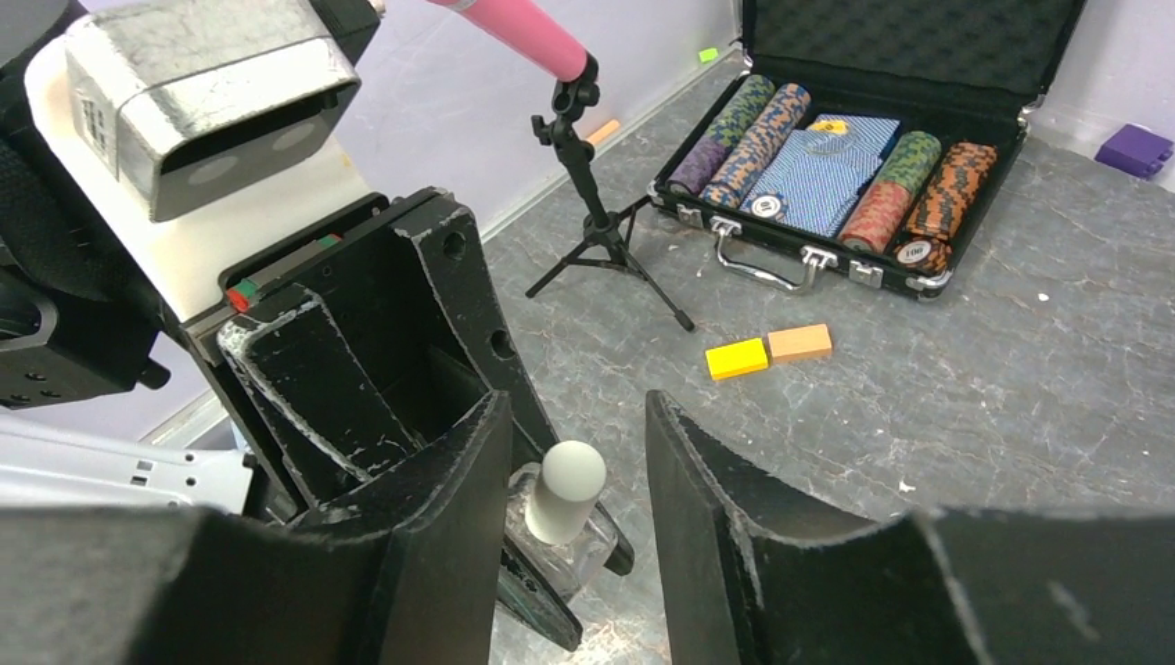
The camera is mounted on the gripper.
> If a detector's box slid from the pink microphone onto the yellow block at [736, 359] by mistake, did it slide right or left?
right
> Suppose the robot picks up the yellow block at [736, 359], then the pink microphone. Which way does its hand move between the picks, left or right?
left
